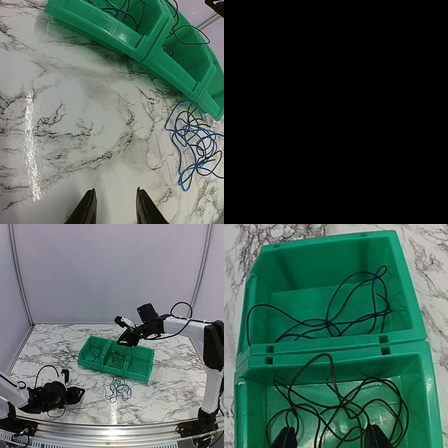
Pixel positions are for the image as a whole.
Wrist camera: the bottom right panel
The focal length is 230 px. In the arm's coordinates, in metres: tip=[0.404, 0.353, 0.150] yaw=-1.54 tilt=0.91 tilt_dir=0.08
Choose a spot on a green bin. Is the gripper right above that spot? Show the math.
Green bin: at (428, 385)
Going straight down, the gripper lands at: (338, 430)
Offset right in the picture ≈ 0.068 m
Offset up in the picture ≈ 0.029 m
Picture right, in the arm's axes = (cos(yaw), sin(yaw)) = (cos(-1.54), sin(-1.54)) = (0.031, -1.000)
Picture up, in the arm's axes = (-sin(yaw), cos(yaw)) = (1.000, 0.031)
Move = offset right × picture right + offset up × picture up = 0.068 × (0.031, -1.000) + 0.029 × (1.000, 0.031) = (0.031, -0.067) m
Target = tip + move = (0.404, 0.353) + (0.031, -0.067) = (0.435, 0.286) m
Distance to move = √(0.031² + (-0.067)²) = 0.074 m
Lined up (within 0.02 m)? 0.074 ≥ 0.02, so no
